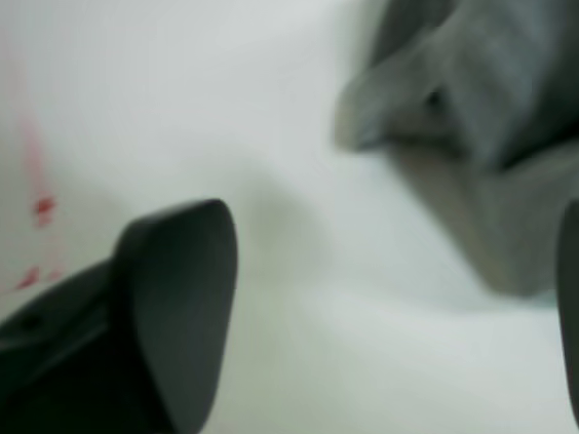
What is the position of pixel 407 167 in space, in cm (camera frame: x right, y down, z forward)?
(5.5, -2.3, 25.9)

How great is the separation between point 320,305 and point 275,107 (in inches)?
4.08

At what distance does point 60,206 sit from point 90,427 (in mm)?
257

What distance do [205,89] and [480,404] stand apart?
208 mm

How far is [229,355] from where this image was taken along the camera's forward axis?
26.5cm

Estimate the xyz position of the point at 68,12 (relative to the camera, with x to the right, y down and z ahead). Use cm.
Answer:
(-11.9, -11.3, 35.7)

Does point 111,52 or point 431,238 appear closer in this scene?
point 431,238

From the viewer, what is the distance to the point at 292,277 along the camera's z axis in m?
0.265

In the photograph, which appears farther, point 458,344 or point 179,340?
point 458,344

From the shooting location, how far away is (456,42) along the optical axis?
7.47 inches

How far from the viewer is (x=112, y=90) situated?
1.086ft

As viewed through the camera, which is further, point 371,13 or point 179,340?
point 371,13

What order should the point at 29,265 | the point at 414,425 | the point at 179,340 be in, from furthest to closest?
the point at 29,265 > the point at 414,425 > the point at 179,340

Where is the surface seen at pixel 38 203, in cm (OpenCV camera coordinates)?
(-12.6, -0.5, 32.6)

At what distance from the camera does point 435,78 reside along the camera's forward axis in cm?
21.7

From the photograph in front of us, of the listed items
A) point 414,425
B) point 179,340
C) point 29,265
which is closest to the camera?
point 179,340

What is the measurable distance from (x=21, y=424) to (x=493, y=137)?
0.159m

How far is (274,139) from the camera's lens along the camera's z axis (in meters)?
0.289

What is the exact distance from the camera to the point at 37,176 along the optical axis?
331mm

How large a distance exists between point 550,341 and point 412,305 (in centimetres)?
6.2

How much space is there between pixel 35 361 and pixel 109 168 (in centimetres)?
25.4

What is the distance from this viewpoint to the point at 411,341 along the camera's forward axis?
237 mm

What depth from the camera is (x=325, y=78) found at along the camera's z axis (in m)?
0.288
